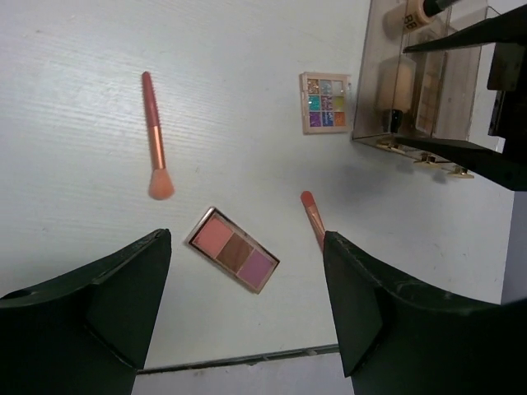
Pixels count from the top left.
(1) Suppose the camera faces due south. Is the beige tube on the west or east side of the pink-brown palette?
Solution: West.
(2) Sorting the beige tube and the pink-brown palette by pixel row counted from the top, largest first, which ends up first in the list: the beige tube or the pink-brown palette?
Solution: The pink-brown palette.
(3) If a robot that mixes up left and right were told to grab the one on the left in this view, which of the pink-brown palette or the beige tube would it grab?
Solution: The beige tube.
